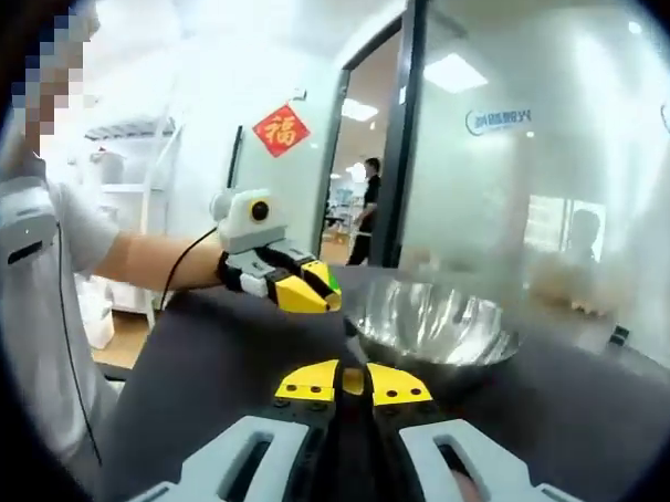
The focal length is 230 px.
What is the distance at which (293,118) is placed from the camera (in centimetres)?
162.3

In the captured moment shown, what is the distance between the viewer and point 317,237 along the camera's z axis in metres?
1.862

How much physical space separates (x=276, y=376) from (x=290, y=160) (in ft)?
5.620

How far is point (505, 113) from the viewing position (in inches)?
17.50

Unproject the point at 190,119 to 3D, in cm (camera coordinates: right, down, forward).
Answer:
(-122.5, -108.2, 144.8)

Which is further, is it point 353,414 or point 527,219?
point 527,219

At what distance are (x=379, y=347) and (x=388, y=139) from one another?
3.115 ft

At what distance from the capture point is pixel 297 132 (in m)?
1.655

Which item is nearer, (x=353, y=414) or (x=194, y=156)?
(x=353, y=414)

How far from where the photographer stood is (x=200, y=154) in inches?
60.50

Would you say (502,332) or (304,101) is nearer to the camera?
(502,332)

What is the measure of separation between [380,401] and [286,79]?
83.36 inches

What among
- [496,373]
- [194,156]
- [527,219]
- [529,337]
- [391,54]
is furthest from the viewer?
[194,156]

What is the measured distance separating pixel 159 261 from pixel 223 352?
0.179 metres

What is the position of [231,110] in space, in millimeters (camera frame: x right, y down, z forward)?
(-852, -1125, 1497)

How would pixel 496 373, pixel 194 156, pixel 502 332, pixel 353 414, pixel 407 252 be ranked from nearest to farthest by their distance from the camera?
1. pixel 353 414
2. pixel 502 332
3. pixel 496 373
4. pixel 407 252
5. pixel 194 156

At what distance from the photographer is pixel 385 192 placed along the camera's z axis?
92.4cm

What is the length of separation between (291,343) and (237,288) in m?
0.110

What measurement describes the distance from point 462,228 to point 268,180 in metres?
1.467

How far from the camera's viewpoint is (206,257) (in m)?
0.309

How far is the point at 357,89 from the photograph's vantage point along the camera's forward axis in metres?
1.634

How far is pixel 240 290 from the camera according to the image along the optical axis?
9.33 inches

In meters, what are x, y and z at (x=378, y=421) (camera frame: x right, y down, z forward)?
(0.013, 0.056, 0.061)
